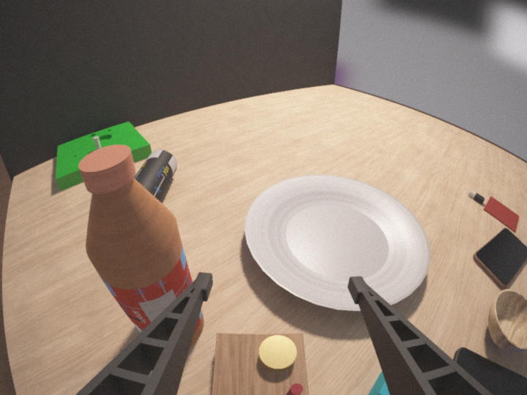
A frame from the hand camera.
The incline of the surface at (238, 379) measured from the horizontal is 0°.
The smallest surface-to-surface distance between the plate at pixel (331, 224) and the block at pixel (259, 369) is 1.2 inches.
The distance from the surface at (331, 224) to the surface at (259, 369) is 8.4 inches.
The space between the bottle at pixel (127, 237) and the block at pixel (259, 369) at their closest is 0.8 inches.
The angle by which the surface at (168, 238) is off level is 62°.
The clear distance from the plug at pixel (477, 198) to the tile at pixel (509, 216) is 0.3 inches.
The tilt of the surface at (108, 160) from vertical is 90°.
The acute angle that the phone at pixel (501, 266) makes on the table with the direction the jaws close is 22°.
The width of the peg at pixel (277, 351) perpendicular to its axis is 1.1 inches.
